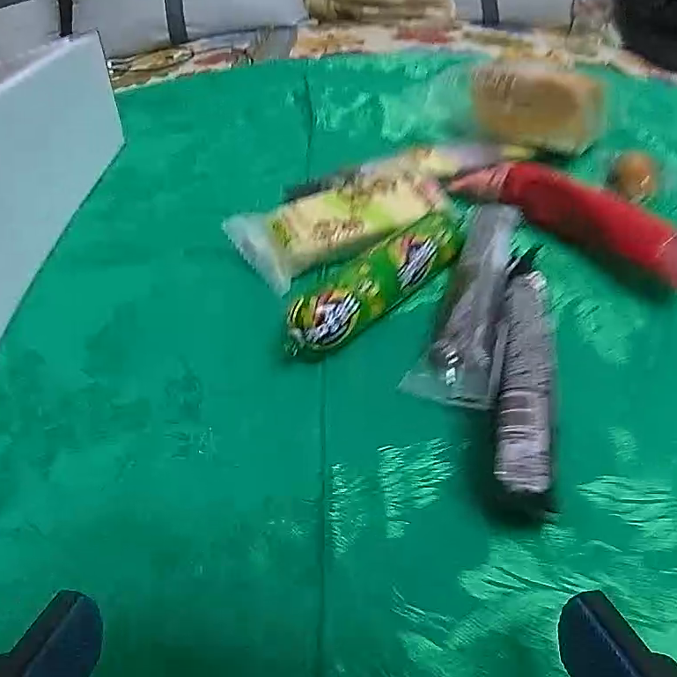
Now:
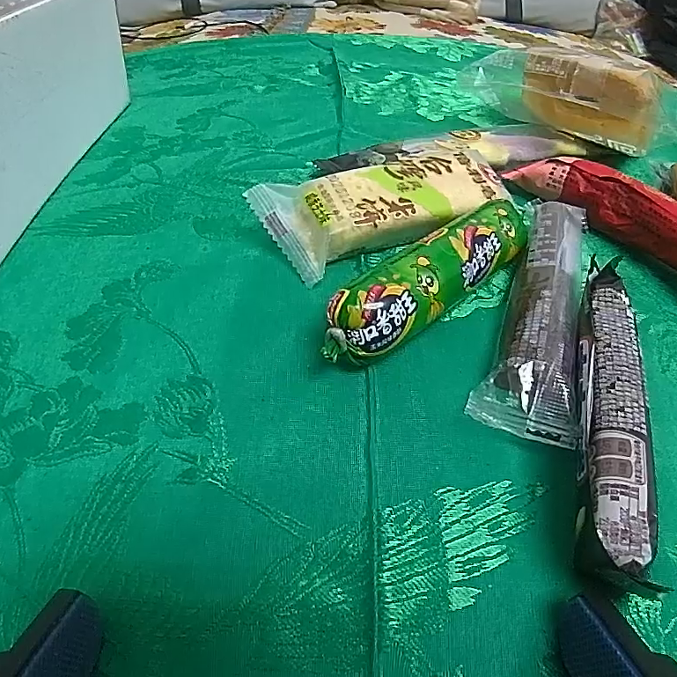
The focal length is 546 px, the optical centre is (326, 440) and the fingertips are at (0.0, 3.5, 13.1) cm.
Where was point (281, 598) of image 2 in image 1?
[254, 537]
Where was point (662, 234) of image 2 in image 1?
[587, 223]
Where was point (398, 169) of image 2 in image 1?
[349, 192]
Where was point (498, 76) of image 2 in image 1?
[447, 93]
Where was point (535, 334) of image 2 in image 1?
[459, 320]
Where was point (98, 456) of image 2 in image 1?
[114, 441]
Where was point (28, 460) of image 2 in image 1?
[60, 448]
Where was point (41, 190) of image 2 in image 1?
[54, 230]
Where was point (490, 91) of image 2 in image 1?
[443, 107]
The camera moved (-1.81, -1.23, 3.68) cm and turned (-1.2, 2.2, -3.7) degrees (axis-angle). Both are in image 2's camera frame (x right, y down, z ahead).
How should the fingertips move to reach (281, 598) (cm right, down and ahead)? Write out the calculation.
Match in image 1: (254, 537)
Lens distortion: small
Corrected for the turn = (254, 537) rotated by (1.2, -2.2, 3.7) degrees = (227, 520)
Parallax in y = 520 - 598 = -78 px
Pixels from centre = 520 - 440 = 80 px
Depth = (focal length * move down - pixels from centre * move ahead) / parallax = (546 * (-1.23) - 80 * 3.68) / (-78) = (-671.58 - 294.4) / (-78) = -965.98 / (-78) = 12.4 cm
Right of the camera = (x - centre x) * depth / focal length = (281 - 326) * 12.4 / 546 = -1.0 cm
Down from the camera = (y - centre y) * depth / focal length = (598 - 440) * 12.4 / 546 = 3.6 cm
From the fingertips = (right, down, depth) - fingertips = (-1.0, 3.6, 12.4) - (0.0, 3.5, 13.1) = (-1.0, 0.1, -0.7) cm
Would closing now pinch that exact spot? yes
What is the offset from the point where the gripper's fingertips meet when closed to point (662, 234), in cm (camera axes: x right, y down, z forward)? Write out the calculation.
Match in image 1: (587, 223)
Lens distortion: too large to triangulate
Depth ≈ 17.9 cm
Right of the camera ≈ 13.6 cm
Down from the camera ≈ -8.3 cm
From the fingertips = (right, down, depth) - fingertips = (13.6, -8.3, 17.9) - (0.0, 3.5, 13.1) = (13.6, -11.8, 4.8) cm
Would closing now pinch that exact spot? no
